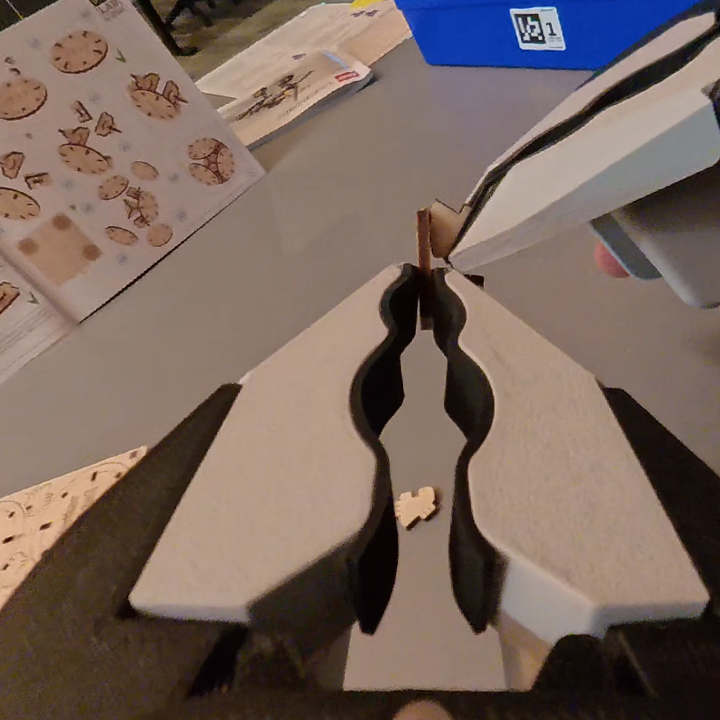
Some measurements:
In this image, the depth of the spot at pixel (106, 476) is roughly three hundred fifteen millimetres.
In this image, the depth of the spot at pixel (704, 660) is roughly fifty-seven millimetres.
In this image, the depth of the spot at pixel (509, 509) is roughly seventy-four millimetres.
